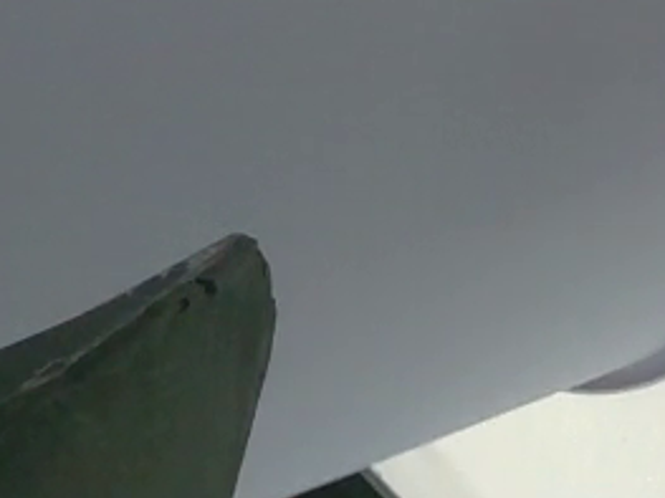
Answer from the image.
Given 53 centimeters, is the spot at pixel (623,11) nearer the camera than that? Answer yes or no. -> Yes
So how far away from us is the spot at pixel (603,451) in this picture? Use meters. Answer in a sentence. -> The estimated depth of the spot at pixel (603,451) from the camera is 0.388 meters.
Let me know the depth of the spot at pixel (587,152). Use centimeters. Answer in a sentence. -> The spot at pixel (587,152) sits 24.2 centimeters from the camera.
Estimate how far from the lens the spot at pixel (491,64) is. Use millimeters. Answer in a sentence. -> The spot at pixel (491,64) is at a depth of 224 millimeters.
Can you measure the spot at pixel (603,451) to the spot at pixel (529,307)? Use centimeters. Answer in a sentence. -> The spot at pixel (529,307) lies at a distance from the spot at pixel (603,451) of about 15.3 centimeters.
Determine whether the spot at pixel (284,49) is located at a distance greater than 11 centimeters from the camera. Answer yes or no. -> Yes
